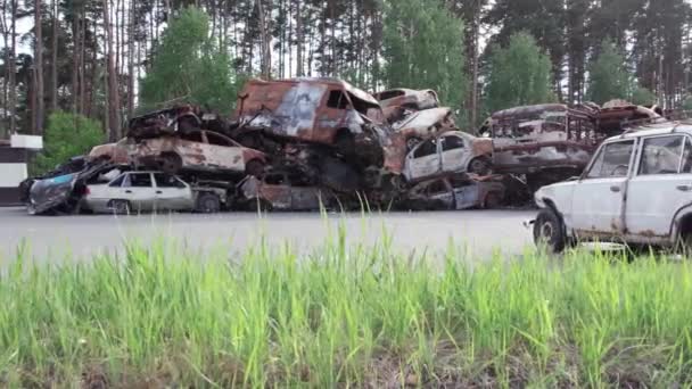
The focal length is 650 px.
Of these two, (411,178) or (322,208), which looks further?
(411,178)

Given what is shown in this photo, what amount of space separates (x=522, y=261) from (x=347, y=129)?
1419 cm

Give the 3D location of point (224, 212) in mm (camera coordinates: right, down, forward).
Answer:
(-3664, 533, 19609)

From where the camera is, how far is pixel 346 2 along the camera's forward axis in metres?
45.4

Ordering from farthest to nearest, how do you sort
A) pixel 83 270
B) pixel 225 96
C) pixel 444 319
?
pixel 225 96 > pixel 83 270 > pixel 444 319

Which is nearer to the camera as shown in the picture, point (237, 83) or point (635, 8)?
point (237, 83)

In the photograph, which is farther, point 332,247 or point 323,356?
point 332,247

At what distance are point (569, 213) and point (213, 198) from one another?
12754mm

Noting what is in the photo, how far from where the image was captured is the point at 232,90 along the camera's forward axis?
102 feet

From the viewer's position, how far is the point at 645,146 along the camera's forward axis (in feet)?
25.6

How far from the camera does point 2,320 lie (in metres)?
3.03

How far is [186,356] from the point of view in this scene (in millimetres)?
2682

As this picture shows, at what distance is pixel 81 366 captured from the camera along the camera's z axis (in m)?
2.75

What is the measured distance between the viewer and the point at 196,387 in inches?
102

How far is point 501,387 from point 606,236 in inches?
240

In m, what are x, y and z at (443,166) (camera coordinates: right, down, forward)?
(3.04, -0.87, 20.27)

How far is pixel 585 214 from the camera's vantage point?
28.0 feet

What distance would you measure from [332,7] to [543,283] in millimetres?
43549

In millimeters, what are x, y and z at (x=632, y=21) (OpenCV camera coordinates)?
(21096, -12792, 47812)

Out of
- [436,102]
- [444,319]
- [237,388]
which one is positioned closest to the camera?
[237,388]

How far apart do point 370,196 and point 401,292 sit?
16.2m

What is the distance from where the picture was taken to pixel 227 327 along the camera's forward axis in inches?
111

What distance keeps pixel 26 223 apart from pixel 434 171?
1150cm
